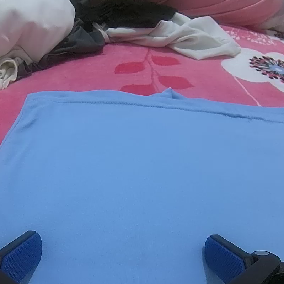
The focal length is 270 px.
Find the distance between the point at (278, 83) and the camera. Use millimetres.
410

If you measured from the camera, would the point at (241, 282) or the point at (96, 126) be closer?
point at (241, 282)

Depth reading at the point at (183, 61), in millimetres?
436

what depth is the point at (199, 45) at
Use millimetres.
467

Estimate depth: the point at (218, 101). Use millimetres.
312

